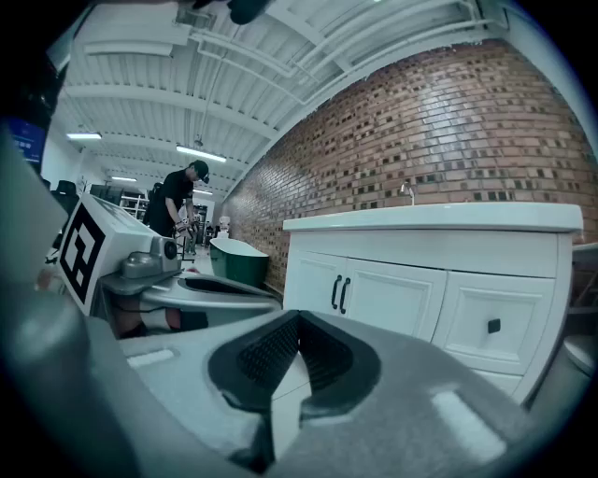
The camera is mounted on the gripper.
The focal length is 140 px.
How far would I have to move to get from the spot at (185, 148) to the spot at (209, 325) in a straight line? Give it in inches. My estimate is 148.0 inches.
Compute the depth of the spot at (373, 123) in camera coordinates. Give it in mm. Close to 890 millimeters.
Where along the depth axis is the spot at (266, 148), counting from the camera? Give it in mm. Roughly 2563 millimeters from the viewpoint.
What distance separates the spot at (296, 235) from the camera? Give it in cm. 69.2 centimeters or so.
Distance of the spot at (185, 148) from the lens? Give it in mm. It's about 2212 millimeters away.
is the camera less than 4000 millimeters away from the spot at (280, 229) yes
